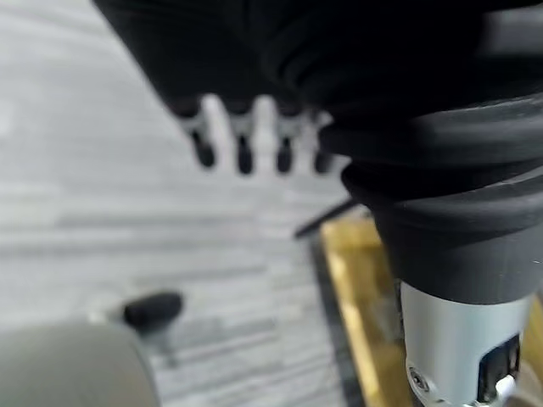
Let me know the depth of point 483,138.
Estimated at 0.061 meters.

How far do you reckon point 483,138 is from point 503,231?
~0.032 meters

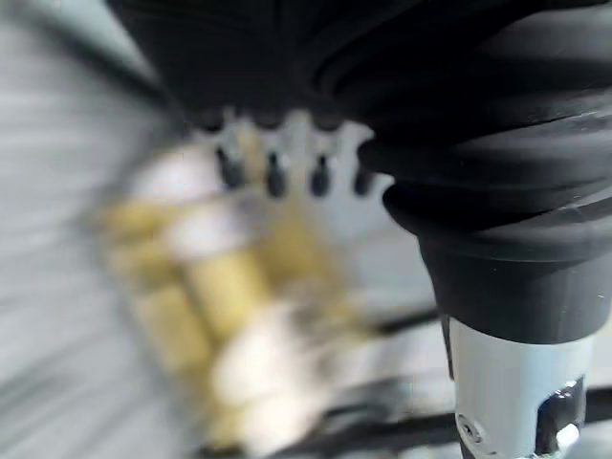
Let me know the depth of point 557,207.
Estimated at 0.068 meters.

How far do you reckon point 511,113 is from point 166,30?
~0.080 meters

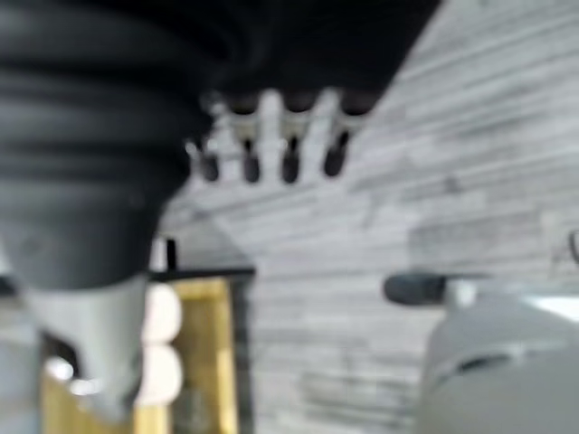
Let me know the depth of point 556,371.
Estimated at 0.143 meters.

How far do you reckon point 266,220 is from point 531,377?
~0.665 meters

